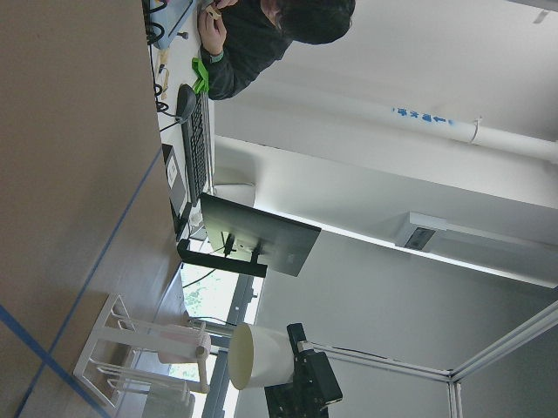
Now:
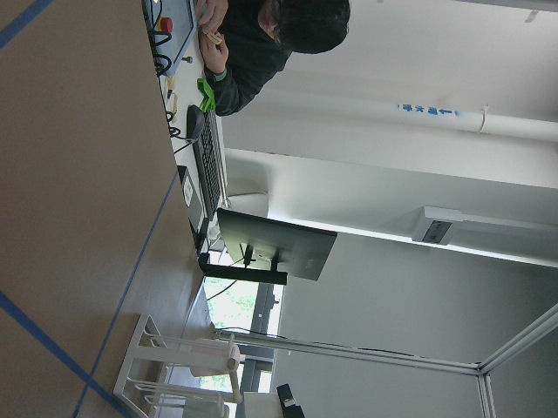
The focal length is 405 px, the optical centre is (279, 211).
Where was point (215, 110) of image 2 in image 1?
[208, 92]
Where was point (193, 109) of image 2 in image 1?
[185, 88]
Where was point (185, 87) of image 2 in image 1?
[178, 64]
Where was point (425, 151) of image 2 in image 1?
[416, 156]
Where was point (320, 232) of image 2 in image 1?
[304, 227]
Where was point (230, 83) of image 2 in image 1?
[226, 66]
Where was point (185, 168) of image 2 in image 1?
[170, 147]
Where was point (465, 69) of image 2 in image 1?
[462, 79]
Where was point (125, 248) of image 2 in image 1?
[97, 222]
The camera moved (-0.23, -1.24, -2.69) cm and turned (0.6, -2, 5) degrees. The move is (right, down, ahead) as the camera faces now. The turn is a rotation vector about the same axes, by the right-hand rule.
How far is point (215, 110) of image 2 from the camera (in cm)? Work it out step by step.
In image 1: (208, 92)
Lens distortion: small
With the camera's turn undone = (208, 92) rotated by (-0.6, 2, -5) degrees = (213, 103)
Shift in y = 103 - 110 = -7 px, too small to triangulate
Estimated depth ≈ 137.5 cm
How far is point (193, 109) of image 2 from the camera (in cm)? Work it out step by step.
In image 1: (185, 88)
Lens distortion: small
With the camera's turn undone = (185, 88) rotated by (-0.6, 2, -5) degrees = (190, 102)
Shift in y = 102 - 109 = -7 px, too small to triangulate
Estimated depth ≈ 112.8 cm
